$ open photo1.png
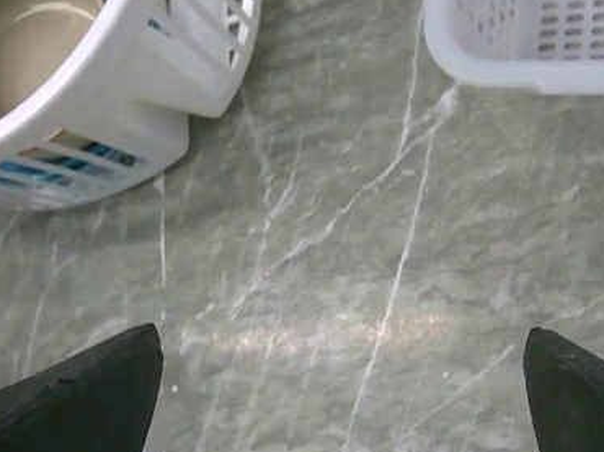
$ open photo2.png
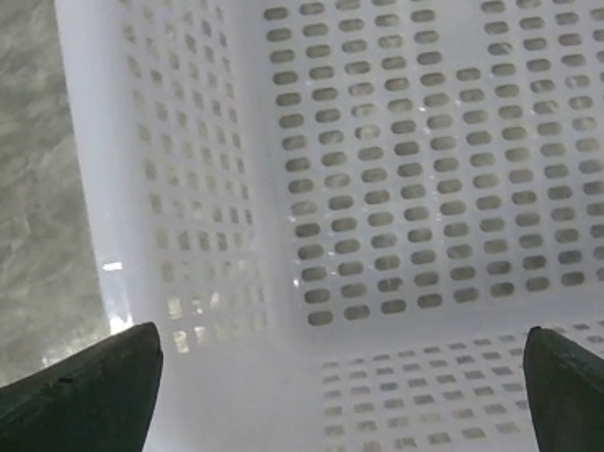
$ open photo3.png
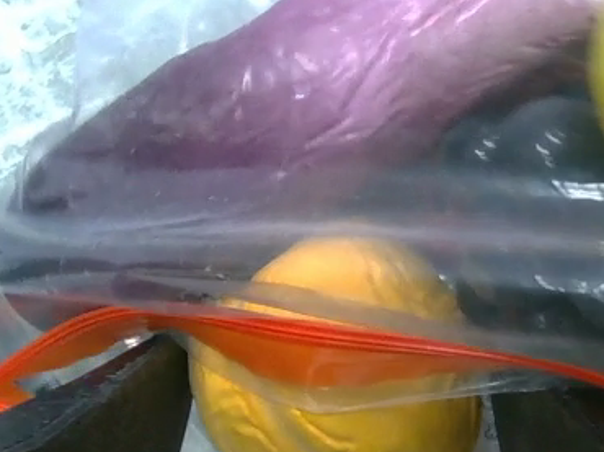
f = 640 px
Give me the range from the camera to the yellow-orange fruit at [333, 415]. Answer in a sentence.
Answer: It's about 11.9 centimetres away.
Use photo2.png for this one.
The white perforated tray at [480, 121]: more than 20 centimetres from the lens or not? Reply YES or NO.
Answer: YES
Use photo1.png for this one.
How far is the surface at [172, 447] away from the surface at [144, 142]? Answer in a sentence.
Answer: I get 21.9 centimetres.
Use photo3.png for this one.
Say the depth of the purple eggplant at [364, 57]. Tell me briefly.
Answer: Roughly 12.9 centimetres from the viewpoint.
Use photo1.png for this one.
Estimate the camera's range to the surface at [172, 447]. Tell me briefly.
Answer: 46.6 centimetres from the camera.
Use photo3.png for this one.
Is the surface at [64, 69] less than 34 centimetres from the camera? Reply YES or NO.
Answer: YES
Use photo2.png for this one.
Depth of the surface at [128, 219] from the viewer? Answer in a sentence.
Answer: I'd say 18.7 centimetres.
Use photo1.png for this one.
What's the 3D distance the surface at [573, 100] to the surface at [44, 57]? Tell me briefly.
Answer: About 37.6 centimetres.
